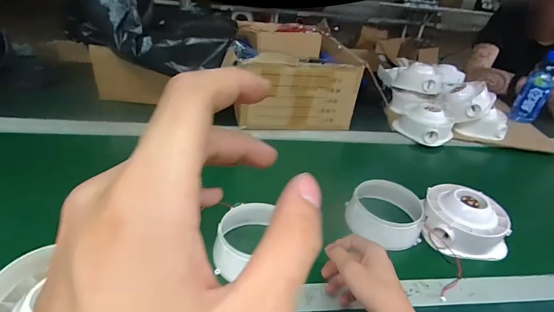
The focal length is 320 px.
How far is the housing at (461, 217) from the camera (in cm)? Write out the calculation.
Opposite edges: (424, 222), (511, 222)
Actual size ~ 14.7 cm
Apparent size = 511 - 424 = 87 px
Depth = focal length * actual size / apparent size = 320 * 14.7 / 87 = 54.1 cm
